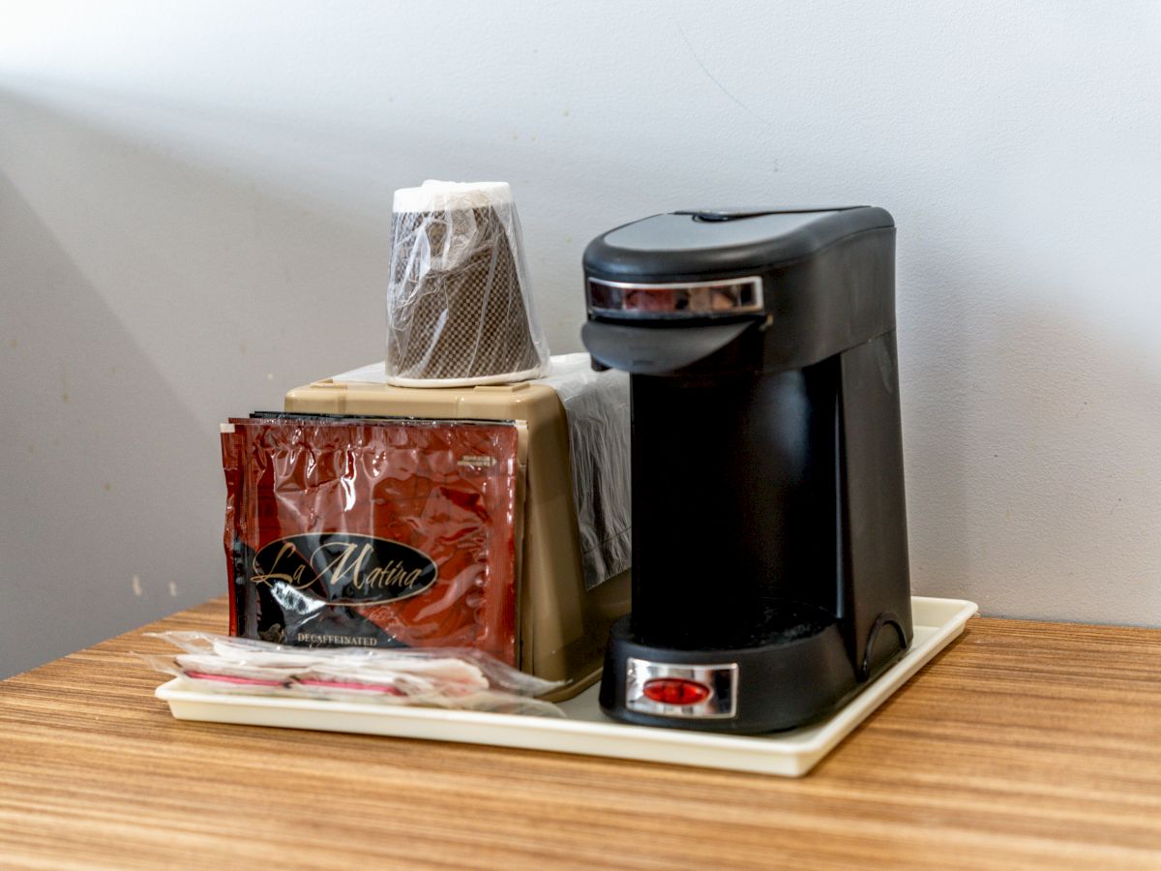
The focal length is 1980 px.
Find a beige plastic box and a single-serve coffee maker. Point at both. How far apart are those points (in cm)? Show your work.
Beige plastic box: at (545, 518), depth ≈ 94.1 cm
Single-serve coffee maker: at (754, 463), depth ≈ 94.0 cm
Gap in the image plane ≈ 10.2 cm
Depth gap = 94.1 − 94.0 = 0.1 cm
Distance = √(gap in the image plane² + depth gap²) = √(10.2² + 0.1²) = 10.2 cm
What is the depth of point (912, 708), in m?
0.919
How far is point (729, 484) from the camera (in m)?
0.943
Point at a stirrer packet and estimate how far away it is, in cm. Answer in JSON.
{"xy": [355, 674], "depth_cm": 91.8}
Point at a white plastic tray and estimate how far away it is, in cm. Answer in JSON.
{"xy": [586, 718], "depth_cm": 92.6}
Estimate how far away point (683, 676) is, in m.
0.873
